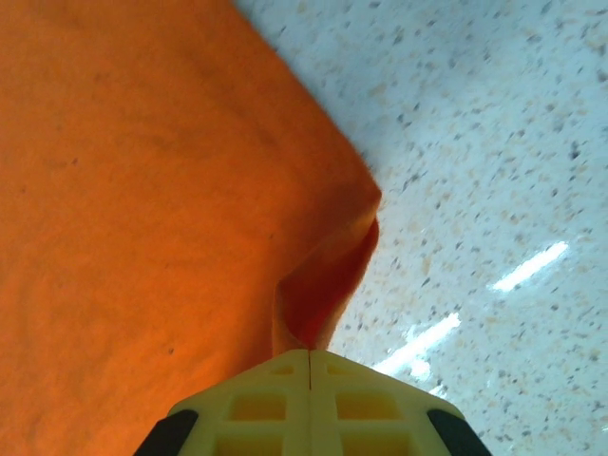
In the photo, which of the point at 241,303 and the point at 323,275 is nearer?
the point at 323,275

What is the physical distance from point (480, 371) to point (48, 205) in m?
0.232

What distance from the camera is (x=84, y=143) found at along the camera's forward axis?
182 mm

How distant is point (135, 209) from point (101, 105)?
0.051 metres

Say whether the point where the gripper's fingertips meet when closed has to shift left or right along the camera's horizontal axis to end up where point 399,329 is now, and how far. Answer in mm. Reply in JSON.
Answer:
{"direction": "right", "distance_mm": 42}

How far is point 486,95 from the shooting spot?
140 millimetres

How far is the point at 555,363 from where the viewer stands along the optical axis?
16.0 centimetres

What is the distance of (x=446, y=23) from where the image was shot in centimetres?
13.7

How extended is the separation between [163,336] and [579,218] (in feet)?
0.667

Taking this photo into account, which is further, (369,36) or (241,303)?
(241,303)

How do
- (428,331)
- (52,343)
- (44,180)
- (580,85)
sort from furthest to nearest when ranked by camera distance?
1. (52,343)
2. (44,180)
3. (428,331)
4. (580,85)

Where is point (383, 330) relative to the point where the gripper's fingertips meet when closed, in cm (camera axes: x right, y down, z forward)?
(3.5, 1.1, 8.1)

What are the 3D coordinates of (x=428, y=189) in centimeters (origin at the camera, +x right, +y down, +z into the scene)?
(5.1, -1.8, 15.4)

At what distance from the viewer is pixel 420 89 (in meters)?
0.145

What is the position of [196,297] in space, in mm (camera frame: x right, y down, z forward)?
(-56, 34, 191)

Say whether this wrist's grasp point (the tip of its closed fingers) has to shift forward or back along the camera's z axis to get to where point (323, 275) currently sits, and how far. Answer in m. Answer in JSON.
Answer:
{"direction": "forward", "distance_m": 0.071}

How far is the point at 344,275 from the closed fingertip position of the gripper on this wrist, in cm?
7.5

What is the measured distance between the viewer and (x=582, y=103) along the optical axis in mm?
134

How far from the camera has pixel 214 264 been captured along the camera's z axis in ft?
0.601

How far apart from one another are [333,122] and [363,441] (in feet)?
0.408

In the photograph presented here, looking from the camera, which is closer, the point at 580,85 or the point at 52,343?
the point at 580,85

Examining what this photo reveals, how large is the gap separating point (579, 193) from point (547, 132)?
27 mm

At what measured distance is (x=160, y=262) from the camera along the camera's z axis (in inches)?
7.48

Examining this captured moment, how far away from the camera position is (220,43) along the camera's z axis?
155 mm

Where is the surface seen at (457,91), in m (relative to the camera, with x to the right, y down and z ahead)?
(0.058, -0.054, 0.142)

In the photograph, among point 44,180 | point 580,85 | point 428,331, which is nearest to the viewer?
point 580,85
